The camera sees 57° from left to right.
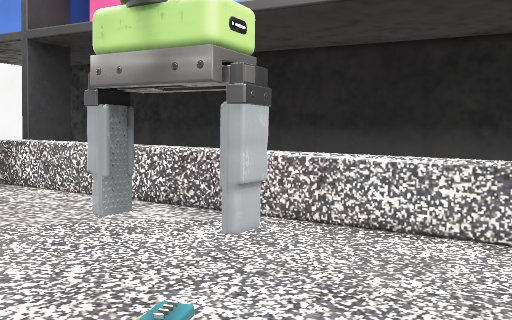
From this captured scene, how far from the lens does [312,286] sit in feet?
1.590

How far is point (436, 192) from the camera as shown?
715mm

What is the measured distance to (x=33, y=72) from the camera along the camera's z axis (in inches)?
57.28

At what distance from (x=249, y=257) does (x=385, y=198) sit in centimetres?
27.7

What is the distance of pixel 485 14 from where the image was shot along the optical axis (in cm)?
101.9

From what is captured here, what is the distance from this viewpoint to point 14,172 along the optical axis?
4.033 feet

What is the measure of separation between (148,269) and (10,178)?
884 millimetres

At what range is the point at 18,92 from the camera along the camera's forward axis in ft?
9.466

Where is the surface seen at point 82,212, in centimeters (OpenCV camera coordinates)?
(-32.2, 9.8, 87.5)

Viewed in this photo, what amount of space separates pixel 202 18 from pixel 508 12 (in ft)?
3.163

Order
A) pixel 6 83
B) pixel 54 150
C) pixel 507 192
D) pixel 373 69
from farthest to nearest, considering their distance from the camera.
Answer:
pixel 6 83 > pixel 373 69 > pixel 54 150 > pixel 507 192

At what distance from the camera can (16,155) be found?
1222mm

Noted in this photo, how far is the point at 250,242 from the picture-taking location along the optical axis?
2.195 ft

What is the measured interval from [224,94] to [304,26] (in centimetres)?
52.5

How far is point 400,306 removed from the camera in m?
0.434

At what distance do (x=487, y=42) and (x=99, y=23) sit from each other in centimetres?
118.6

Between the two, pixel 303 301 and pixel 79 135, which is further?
pixel 79 135

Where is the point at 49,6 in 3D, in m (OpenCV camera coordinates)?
(-0.654, -0.486, 1.492)

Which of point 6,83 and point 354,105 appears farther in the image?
point 6,83

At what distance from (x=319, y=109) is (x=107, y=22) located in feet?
3.972

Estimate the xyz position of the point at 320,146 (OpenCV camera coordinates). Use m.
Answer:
(0.201, -0.042, 1.466)

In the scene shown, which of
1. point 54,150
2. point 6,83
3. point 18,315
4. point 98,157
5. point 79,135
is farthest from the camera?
point 6,83

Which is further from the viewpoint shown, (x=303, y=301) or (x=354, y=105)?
(x=354, y=105)
